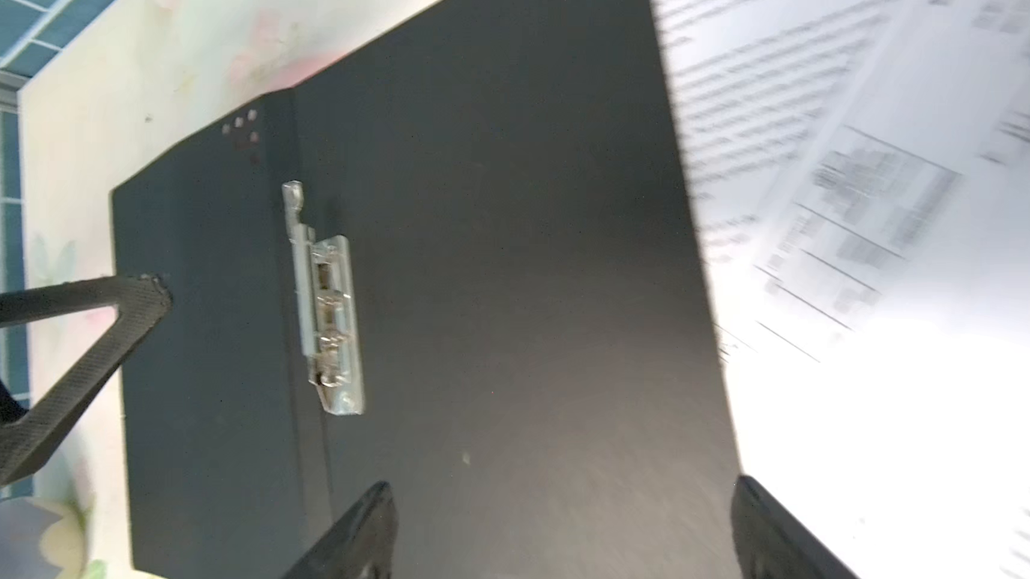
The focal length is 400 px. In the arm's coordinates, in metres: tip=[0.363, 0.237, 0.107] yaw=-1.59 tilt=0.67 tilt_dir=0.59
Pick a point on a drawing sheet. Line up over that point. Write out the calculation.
Drawing sheet: at (890, 35)
Spot straight below the gripper: (637, 404)
Offset right in the picture ~ 0.094 m
Offset up in the picture ~ 0.133 m
Picture right, in the arm's axes = (cos(yaw), sin(yaw)) = (cos(-1.59), sin(-1.59)) = (-0.019, -1.000)
Picture up, in the arm's axes = (-sin(yaw), cos(yaw)) = (1.000, -0.019)
Move = offset right * picture right + offset up * picture up = 0.094 * (-0.019, -1.000) + 0.133 * (1.000, -0.019) = (0.131, -0.097) m
New position = tip + move = (0.363, 0.237) + (0.131, -0.097) = (0.494, 0.140) m
Length of the move = sqrt(0.131**2 + (-0.097)**2) = 0.163 m
Lined up before moving (within 0.02 m)? 0.163 >= 0.02, so no
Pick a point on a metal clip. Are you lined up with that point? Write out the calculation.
Metal clip: at (322, 260)
Spot straight below the gripper: (637, 404)
Offset right in the picture ~ -0.190 m
Offset up in the picture ~ 0.065 m
Picture right, in the arm's axes = (cos(yaw), sin(yaw)) = (cos(-1.59), sin(-1.59)) = (-0.019, -1.000)
Picture up, in the arm's axes = (-sin(yaw), cos(yaw)) = (1.000, -0.019)
Move = offset right * picture right + offset up * picture up = -0.190 * (-0.019, -1.000) + 0.065 * (1.000, -0.019) = (0.069, 0.189) m
New position = tip + move = (0.363, 0.237) + (0.069, 0.189) = (0.432, 0.426) m
Length of the move = sqrt(0.069**2 + 0.189**2) = 0.201 m
Lined up (within 0.02 m)? 0.201 >= 0.02, so no
